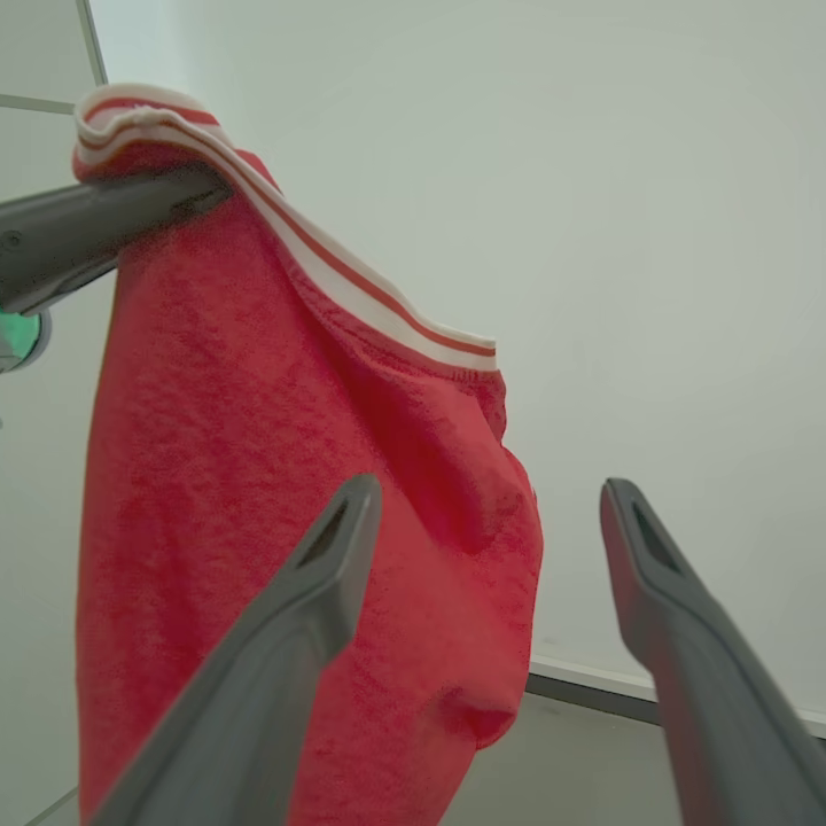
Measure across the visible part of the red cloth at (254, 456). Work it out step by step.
Real size: about 13.2 cm
Edge pixels: (88, 456), (511, 456)
Size in the image = 511 - 88 = 423 px
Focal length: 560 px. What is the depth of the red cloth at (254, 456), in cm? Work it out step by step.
Distance from the camera = focal length * real size / size in the image = 560 * 13.2 / 423 = 17.5 cm
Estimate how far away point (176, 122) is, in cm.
14.2
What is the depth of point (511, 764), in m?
0.749
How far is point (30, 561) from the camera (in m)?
0.648
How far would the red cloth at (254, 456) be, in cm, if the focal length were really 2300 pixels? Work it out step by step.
Distance from the camera = focal length * real size / size in the image = 2300 * 13.2 / 423 = 71.8 cm
